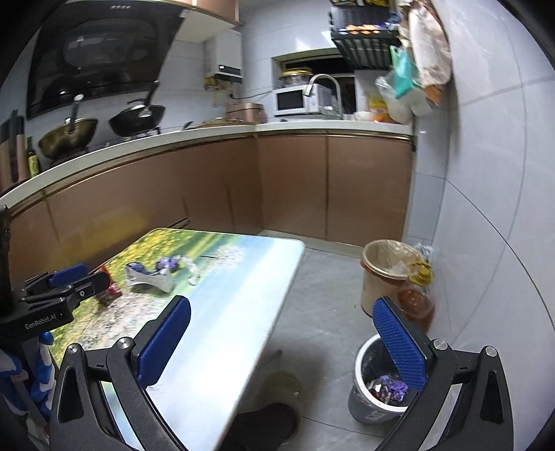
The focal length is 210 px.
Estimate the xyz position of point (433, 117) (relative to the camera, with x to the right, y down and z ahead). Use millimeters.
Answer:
(614, -479, 602)

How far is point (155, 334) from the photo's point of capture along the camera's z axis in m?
0.070

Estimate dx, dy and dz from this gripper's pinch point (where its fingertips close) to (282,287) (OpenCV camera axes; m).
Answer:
(0.000, 0.065, 0.284)

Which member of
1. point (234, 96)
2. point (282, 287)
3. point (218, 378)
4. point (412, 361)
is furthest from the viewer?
point (234, 96)

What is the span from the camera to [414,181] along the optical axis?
2.582ft

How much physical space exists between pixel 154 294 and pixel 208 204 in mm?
670

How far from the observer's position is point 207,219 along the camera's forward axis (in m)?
1.016

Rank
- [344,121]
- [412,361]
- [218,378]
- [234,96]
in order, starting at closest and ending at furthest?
[412,361] < [218,378] < [344,121] < [234,96]

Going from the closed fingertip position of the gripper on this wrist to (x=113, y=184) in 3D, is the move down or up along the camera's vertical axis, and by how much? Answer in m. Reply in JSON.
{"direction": "up", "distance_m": 0.215}

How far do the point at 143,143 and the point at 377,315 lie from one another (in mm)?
851

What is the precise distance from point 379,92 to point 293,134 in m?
0.784

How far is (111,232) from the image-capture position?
0.581 metres

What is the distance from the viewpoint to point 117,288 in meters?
0.386

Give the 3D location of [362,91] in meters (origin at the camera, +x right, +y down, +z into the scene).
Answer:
(0.595, -1.075, 1.237)

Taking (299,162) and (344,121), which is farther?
(299,162)

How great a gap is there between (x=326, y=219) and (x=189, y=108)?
1304mm

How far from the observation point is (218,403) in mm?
206

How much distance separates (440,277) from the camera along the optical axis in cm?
62.7

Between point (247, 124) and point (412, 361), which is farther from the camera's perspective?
point (247, 124)

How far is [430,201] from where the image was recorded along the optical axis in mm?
764

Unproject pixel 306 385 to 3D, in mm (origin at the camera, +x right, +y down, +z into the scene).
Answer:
(86, 512, 604)

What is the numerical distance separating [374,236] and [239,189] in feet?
2.688

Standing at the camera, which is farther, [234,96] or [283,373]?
[234,96]

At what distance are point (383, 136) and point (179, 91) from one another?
4.620 feet

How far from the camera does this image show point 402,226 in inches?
41.10

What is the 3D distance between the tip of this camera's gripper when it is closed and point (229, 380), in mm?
209

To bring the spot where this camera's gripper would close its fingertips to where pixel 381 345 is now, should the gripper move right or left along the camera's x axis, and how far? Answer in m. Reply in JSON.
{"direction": "right", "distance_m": 0.268}
